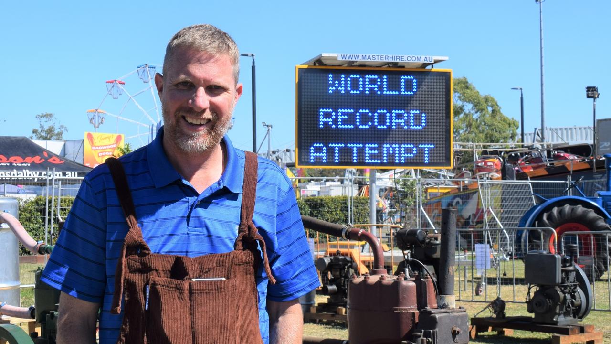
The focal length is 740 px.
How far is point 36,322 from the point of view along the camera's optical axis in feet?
15.0

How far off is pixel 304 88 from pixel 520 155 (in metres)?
14.1

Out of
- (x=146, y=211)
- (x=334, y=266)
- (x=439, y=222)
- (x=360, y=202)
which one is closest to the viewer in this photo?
(x=146, y=211)

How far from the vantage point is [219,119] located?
2.06 metres

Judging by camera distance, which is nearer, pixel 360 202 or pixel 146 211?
pixel 146 211

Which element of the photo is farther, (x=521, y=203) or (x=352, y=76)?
(x=521, y=203)

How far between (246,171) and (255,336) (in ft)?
1.54

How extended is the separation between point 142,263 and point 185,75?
0.52 meters

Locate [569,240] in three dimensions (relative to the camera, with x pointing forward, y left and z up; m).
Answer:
(12.98, -4.65, -1.21)

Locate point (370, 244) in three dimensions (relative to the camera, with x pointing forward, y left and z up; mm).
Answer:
(5531, -485, -543)

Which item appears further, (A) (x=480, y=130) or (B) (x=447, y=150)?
(A) (x=480, y=130)

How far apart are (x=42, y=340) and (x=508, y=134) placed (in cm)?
4384

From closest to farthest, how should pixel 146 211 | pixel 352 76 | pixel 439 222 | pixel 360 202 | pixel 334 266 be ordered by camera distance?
pixel 146 211, pixel 334 266, pixel 352 76, pixel 439 222, pixel 360 202

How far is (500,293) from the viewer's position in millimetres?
11219

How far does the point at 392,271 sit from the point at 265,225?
8913 mm

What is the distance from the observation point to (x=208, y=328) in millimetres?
1903

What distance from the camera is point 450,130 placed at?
36.8 feet

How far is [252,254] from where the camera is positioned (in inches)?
79.6

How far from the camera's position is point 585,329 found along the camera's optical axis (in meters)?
7.48

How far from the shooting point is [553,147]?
81.5 ft

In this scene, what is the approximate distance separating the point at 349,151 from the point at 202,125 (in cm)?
880

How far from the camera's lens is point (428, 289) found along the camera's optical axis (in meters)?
5.00

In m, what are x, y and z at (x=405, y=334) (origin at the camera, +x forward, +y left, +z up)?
(4.82, -0.65, -1.06)
